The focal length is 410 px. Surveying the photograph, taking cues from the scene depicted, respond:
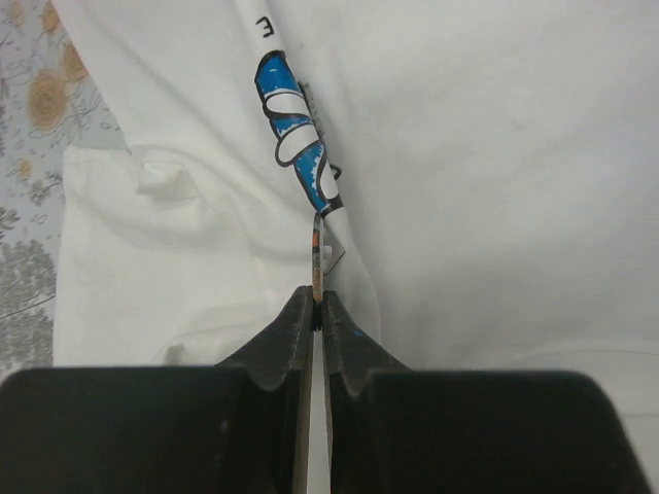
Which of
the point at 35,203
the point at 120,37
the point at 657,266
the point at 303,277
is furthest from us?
the point at 35,203

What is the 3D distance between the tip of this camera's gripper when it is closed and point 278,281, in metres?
0.063

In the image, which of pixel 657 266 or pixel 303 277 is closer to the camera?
pixel 657 266

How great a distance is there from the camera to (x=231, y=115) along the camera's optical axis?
214 millimetres

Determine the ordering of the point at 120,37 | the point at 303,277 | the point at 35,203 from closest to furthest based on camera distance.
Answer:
the point at 303,277 → the point at 120,37 → the point at 35,203

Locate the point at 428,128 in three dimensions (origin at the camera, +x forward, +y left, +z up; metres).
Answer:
(0.179, -0.048, 0.054)

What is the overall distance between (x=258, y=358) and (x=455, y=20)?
16.6 centimetres

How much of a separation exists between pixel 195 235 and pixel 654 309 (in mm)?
215

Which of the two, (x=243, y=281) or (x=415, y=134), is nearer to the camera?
(x=415, y=134)

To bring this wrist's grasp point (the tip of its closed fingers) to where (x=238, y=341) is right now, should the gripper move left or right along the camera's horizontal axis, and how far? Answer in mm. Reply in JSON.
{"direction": "left", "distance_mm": 43}

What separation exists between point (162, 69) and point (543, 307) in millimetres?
235

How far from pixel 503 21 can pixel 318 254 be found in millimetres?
127

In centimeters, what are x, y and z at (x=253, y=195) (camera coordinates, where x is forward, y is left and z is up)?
(20.9, 3.5, 2.9)

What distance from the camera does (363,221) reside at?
19.3 cm

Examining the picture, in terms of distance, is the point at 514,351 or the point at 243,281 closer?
the point at 514,351

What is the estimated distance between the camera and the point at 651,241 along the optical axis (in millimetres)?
152

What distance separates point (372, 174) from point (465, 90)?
0.054m

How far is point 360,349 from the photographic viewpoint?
0.090 metres

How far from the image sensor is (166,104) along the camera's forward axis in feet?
0.763

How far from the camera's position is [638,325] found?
0.155 m

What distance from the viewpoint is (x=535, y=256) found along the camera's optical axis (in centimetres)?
16.7

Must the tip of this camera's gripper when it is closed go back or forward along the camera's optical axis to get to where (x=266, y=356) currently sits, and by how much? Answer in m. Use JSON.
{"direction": "back", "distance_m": 0.064}

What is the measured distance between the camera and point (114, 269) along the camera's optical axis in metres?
0.256

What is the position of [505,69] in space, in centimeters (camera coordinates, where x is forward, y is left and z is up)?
(16.6, -7.6, 7.5)

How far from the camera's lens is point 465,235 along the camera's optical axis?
17.6cm

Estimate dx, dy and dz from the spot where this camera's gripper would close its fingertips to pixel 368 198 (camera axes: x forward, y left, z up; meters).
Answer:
(0.042, -0.023, 0.043)
